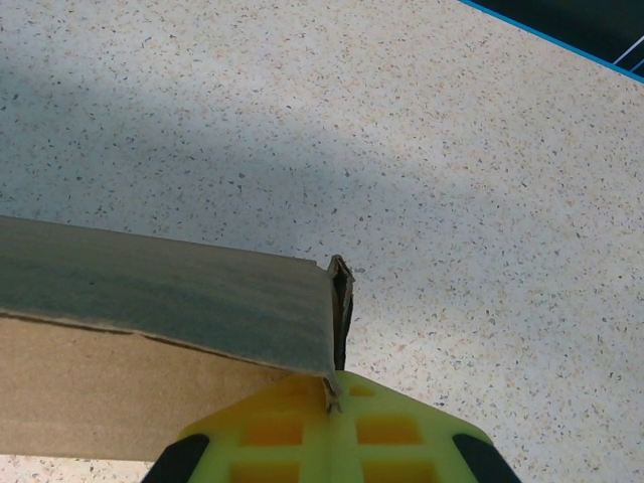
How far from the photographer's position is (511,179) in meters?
0.317

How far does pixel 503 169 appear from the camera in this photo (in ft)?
1.045

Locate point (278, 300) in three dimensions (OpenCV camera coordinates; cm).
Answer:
(-1.0, 1.2, 8.4)

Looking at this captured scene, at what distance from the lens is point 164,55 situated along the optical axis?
30.6 centimetres

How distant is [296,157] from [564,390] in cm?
25.3

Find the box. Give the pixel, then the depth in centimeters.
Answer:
(152, 292), 7.9 centimeters

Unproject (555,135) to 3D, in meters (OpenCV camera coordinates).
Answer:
(0.200, -0.095, 0.337)

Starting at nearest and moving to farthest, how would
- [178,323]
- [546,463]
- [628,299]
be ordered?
[178,323] < [546,463] < [628,299]

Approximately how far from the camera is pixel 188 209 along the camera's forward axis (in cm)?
27.2

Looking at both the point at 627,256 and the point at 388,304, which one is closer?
the point at 388,304

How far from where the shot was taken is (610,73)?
366mm

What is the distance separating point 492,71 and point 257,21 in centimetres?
21.0

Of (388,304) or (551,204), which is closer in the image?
(388,304)

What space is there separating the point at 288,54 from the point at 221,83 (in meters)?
0.061

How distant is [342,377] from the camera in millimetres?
85

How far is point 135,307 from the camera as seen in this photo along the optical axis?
0.238 ft

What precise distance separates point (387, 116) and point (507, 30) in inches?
6.33

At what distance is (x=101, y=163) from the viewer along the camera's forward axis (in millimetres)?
273
